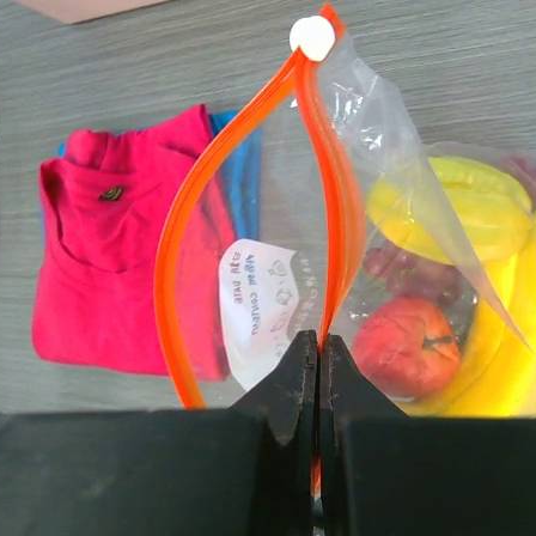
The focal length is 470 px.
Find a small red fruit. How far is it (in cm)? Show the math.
Position in the image: (406, 352)
Opposite edges: (384, 306), (428, 393)
Span in the image = sqrt((428 - 384)^2 + (393 - 306)^2) = 97 px
Physical span ≈ 6.4 cm
Distance = focal length * physical span / span in the image = 470 * 6.4 / 97 = 31.0 cm
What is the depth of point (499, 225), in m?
0.268
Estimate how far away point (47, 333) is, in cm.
44.0
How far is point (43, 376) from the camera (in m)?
0.514
